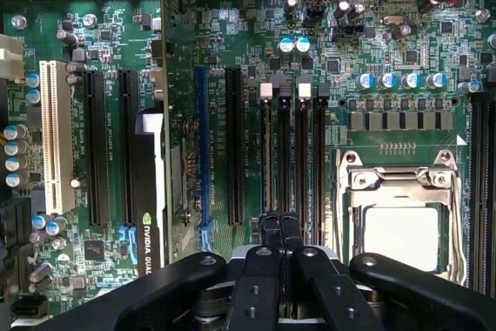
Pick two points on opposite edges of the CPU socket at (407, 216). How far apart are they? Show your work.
True span ≈ 7.3 cm
Endpoints: (337, 217), (459, 216)
Span in pixels = √((459 - 337)² + (217 - 216)²) = 122 px
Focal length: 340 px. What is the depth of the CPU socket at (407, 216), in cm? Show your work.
Depth = focal length · true span / span in pixels = 340 · 7.3 / 122 = 20.3 cm
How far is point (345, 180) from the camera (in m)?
0.202
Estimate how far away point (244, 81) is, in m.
0.202
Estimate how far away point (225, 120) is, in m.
0.202
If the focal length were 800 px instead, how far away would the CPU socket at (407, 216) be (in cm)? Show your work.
Depth = focal length · true span / span in pixels = 800 · 7.3 / 122 = 47.9 cm
